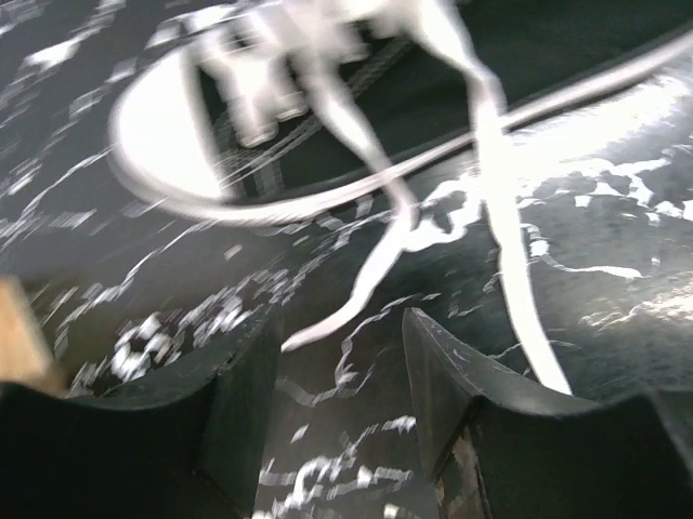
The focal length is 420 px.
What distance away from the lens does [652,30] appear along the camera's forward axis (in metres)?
0.135

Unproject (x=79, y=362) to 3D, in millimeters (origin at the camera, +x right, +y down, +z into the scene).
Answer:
(-170, 63, 265)

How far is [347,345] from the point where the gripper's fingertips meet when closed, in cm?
6.4

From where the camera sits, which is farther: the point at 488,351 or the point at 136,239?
the point at 136,239

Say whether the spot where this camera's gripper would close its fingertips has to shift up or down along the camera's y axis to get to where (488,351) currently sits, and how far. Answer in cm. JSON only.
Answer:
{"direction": "down", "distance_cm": 2.1}

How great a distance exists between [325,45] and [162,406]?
123 mm

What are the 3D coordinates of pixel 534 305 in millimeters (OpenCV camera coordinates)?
(81, 18, 182)

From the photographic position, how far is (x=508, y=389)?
7.8cm

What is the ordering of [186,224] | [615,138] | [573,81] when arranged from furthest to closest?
[186,224] > [615,138] > [573,81]

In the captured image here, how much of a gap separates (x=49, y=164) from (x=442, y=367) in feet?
0.914

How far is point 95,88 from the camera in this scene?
24.4 cm

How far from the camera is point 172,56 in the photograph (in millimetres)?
179

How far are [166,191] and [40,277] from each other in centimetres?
14.6

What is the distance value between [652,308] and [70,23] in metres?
0.337

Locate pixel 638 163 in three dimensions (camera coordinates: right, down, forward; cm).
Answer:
(11.6, -4.0, 16.7)

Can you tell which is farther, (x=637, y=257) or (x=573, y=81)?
(x=637, y=257)

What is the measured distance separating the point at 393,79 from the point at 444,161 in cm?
4.8

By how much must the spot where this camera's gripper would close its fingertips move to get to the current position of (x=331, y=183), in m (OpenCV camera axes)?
(-0.005, -0.053, 0.029)

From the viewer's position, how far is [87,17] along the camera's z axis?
0.795ft

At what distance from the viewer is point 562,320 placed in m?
0.180

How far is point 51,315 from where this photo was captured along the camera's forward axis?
268mm

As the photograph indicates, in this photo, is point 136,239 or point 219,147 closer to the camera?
point 219,147

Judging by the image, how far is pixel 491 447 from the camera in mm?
61

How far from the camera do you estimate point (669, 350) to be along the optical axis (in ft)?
0.553

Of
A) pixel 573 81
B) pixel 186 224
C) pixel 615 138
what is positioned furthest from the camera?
pixel 186 224

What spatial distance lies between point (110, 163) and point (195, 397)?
0.727 ft

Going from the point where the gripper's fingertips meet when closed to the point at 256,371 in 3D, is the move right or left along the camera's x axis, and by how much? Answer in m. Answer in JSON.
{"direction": "left", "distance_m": 0.024}
